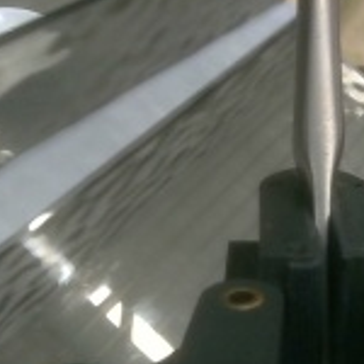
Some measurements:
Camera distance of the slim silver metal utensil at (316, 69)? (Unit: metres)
0.091 m.
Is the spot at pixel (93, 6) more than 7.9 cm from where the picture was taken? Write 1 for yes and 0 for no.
1
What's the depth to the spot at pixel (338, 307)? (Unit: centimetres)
7.5 cm.
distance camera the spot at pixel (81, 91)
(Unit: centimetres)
Approximately 22.0 cm.
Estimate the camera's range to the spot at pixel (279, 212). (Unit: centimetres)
8.8 cm from the camera.
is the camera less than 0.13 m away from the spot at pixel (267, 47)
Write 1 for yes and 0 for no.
0
